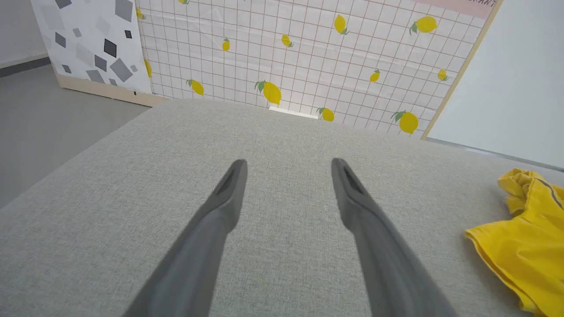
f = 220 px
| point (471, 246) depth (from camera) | 8.2 inches |
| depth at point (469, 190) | 11.1 inches |
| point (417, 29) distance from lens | 28.0 inches |
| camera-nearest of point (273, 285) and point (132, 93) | point (273, 285) |
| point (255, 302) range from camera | 6.0 inches |
